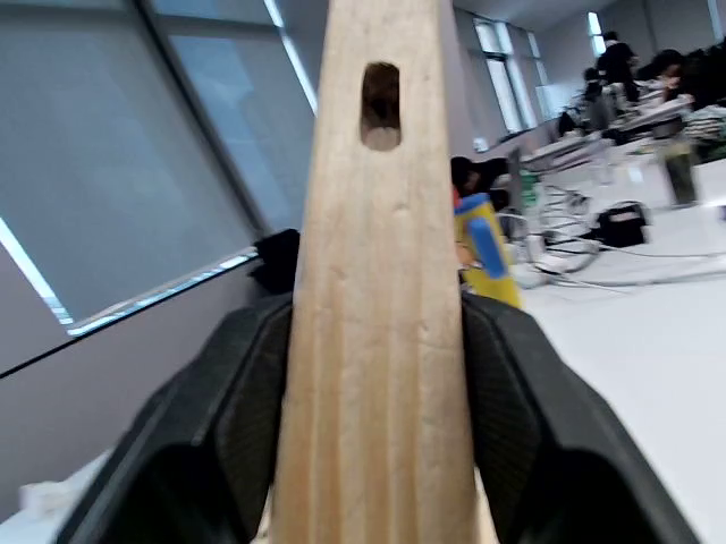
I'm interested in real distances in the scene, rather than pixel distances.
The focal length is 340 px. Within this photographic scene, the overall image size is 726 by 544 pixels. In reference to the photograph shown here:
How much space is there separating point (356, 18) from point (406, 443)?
11.3 centimetres

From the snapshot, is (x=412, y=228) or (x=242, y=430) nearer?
(x=242, y=430)

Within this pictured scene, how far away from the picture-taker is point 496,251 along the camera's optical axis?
510 mm

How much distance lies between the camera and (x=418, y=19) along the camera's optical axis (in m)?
0.097

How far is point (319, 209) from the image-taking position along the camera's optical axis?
0.086 metres

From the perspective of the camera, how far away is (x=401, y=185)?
8.7cm

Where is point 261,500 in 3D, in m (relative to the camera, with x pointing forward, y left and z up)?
(0.067, 0.020, -0.041)

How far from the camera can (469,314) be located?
7.7 centimetres

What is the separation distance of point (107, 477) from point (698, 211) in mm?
948

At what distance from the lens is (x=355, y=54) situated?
0.095 meters

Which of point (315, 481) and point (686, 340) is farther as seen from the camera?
point (686, 340)

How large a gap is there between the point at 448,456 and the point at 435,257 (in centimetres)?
4.3

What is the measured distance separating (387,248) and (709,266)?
623mm

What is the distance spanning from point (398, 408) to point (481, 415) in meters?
0.017

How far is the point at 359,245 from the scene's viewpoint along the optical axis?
0.082m

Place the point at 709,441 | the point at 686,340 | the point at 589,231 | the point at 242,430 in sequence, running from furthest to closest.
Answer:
the point at 589,231
the point at 686,340
the point at 709,441
the point at 242,430

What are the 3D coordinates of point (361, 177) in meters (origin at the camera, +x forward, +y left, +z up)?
(0.087, 0.001, 0.029)

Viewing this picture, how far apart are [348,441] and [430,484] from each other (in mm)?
18

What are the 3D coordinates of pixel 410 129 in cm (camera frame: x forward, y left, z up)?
(9.0, -1.1, 4.2)

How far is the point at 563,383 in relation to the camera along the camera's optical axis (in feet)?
0.185

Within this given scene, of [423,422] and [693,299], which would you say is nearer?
[423,422]

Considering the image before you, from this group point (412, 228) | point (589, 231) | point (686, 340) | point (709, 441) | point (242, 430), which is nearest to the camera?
point (242, 430)

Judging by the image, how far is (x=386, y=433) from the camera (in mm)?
70
